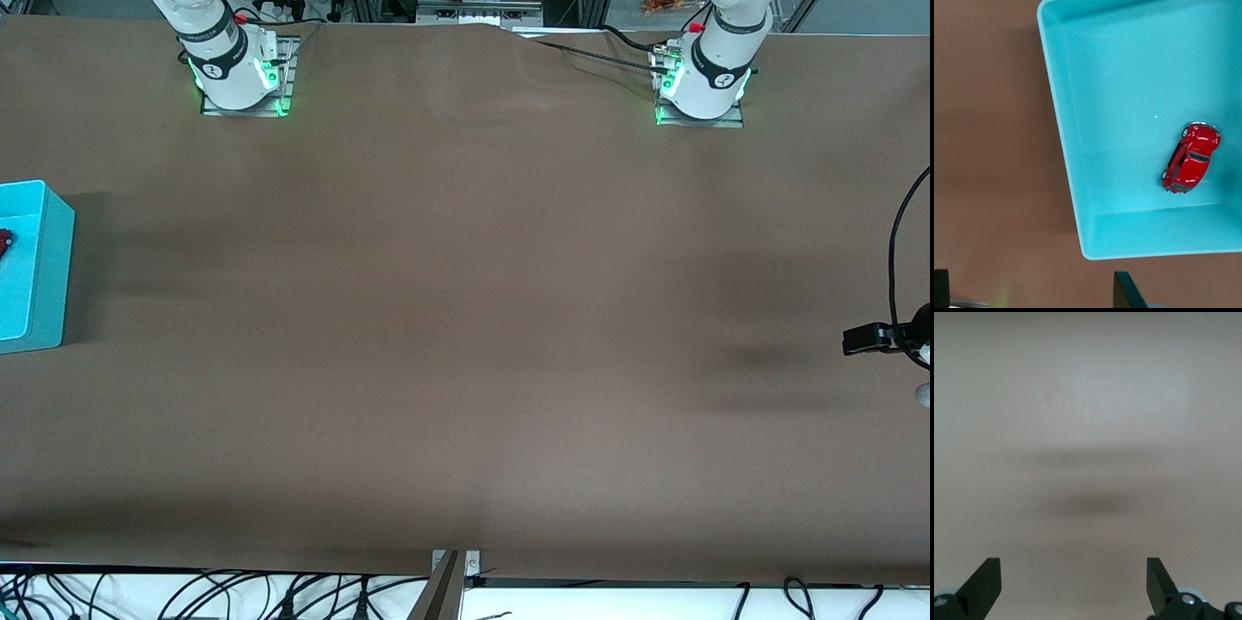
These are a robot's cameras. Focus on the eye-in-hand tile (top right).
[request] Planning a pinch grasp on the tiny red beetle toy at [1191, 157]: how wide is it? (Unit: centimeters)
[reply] 5 centimeters or so.
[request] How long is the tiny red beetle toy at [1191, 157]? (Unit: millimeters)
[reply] It comes to about 104 millimeters.
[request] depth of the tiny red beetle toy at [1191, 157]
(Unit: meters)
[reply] About 0.38 meters.
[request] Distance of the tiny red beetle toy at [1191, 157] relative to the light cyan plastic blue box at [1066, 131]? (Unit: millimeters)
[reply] That's roughly 179 millimeters.
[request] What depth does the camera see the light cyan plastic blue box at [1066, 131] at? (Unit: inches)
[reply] Depth: 13 inches.
